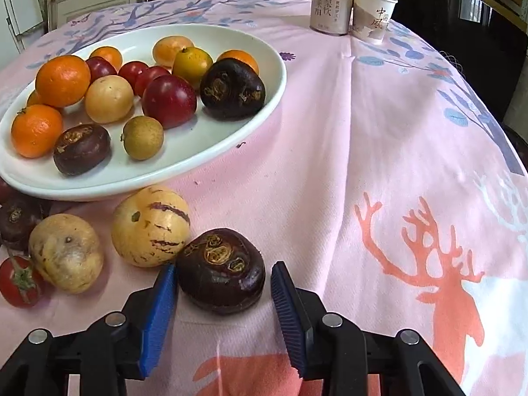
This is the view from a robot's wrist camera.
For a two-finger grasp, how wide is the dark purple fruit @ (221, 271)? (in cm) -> 3.7 cm
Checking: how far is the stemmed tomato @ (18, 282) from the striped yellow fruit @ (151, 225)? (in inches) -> 3.1 in
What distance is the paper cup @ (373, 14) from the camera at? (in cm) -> 28.0 cm
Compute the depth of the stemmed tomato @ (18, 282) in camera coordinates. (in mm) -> 100 mm
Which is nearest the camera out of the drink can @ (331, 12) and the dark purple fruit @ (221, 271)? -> The dark purple fruit
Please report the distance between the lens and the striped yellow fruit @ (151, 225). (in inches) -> 4.5 in
